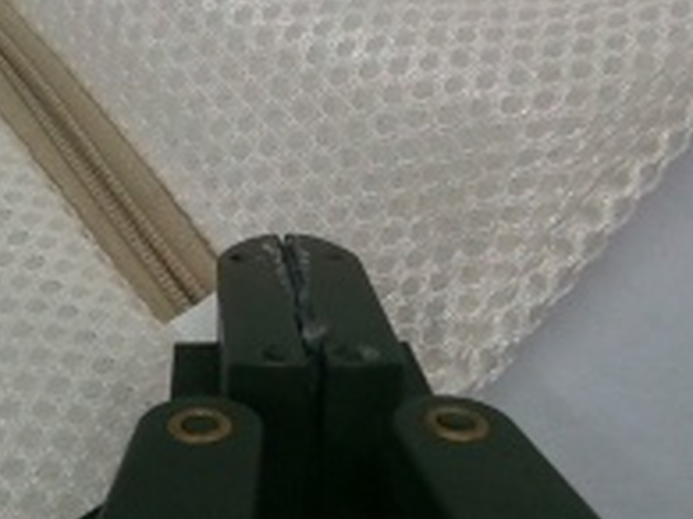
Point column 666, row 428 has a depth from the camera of 0.109 meters.
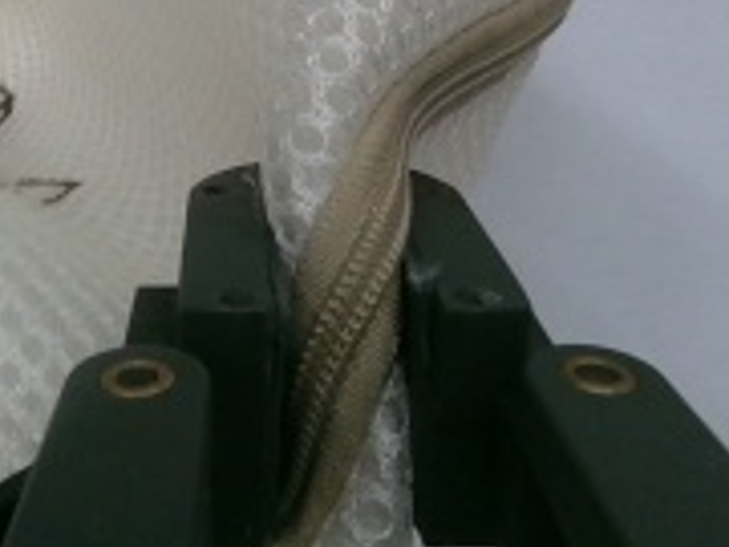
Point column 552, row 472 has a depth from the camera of 0.068 meters.
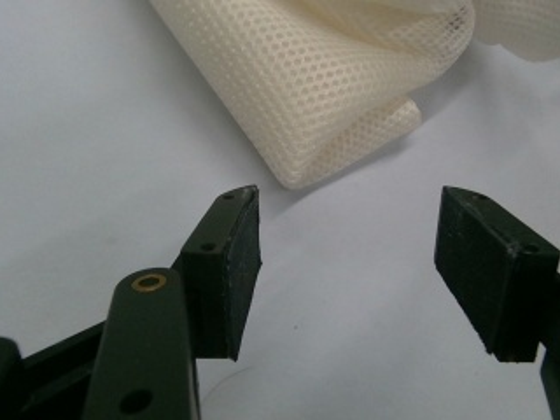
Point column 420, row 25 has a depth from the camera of 0.185 meters.
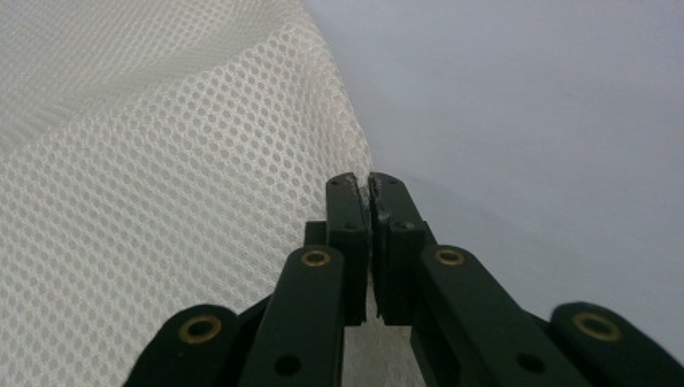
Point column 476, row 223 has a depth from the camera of 0.114 meters.
